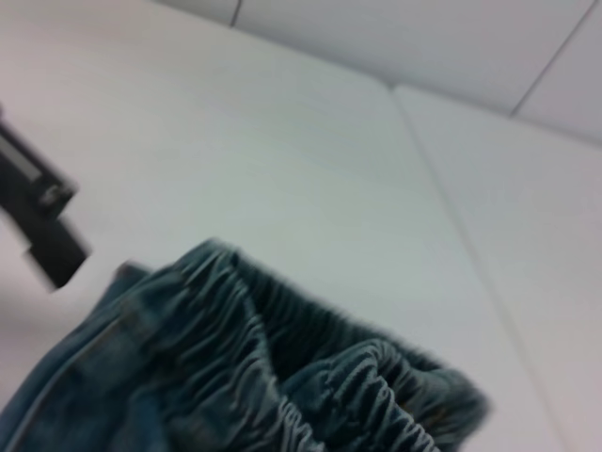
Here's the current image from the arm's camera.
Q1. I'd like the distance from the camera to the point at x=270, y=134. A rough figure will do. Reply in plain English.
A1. The distance between the lens and the point at x=270, y=134 is 46 centimeters.

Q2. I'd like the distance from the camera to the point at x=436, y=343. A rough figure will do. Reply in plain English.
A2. The distance between the lens and the point at x=436, y=343 is 37 centimeters.

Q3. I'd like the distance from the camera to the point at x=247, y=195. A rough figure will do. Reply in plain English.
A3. The distance between the lens and the point at x=247, y=195 is 40 centimeters.

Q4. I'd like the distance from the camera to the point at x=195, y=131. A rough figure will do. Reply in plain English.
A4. The distance between the lens and the point at x=195, y=131 is 43 centimeters.

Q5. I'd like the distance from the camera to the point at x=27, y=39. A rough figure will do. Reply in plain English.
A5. The distance between the lens and the point at x=27, y=39 is 42 centimeters.

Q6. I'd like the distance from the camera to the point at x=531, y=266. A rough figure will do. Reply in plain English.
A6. The distance between the lens and the point at x=531, y=266 is 48 centimeters.

